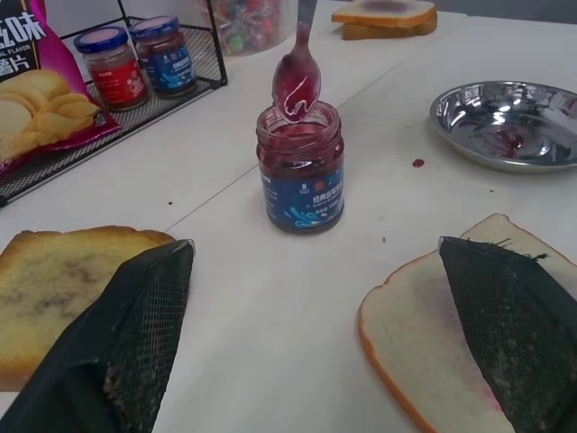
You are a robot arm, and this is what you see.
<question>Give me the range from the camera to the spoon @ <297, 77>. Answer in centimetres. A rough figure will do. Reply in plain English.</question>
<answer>Measured from the camera, the spoon @ <297, 77> is 20 centimetres away.</answer>
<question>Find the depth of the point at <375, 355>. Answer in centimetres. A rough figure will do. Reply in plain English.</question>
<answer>The depth of the point at <375, 355> is 17 centimetres.</answer>
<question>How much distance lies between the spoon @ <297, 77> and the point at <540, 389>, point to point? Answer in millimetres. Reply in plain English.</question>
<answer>A straight line from the spoon @ <297, 77> to the point at <540, 389> would be 179 millimetres long.</answer>
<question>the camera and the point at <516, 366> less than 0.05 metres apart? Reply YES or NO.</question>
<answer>NO.</answer>
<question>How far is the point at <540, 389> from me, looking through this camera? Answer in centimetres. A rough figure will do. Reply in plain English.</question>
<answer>The distance from the camera to the point at <540, 389> is 6 centimetres.</answer>
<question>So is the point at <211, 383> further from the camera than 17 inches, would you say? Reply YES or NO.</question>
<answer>NO.</answer>
